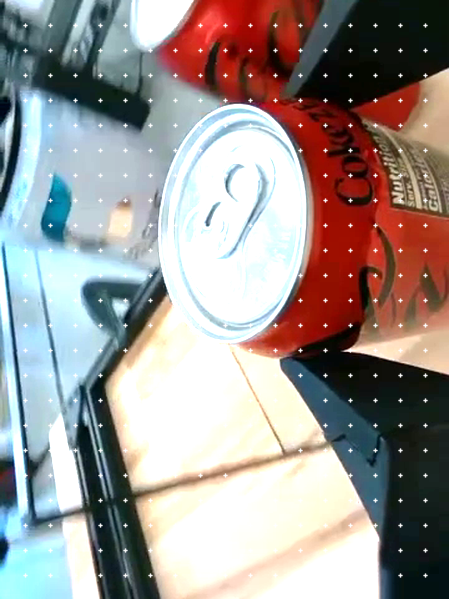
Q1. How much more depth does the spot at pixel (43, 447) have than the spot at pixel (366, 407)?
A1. 2838mm

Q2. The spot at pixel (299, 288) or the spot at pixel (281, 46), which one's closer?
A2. the spot at pixel (299, 288)

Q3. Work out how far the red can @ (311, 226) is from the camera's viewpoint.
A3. 79mm

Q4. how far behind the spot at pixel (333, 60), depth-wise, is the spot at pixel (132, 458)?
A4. 362mm

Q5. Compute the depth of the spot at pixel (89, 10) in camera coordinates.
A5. 2246mm

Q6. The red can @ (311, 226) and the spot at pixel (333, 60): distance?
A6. 33mm

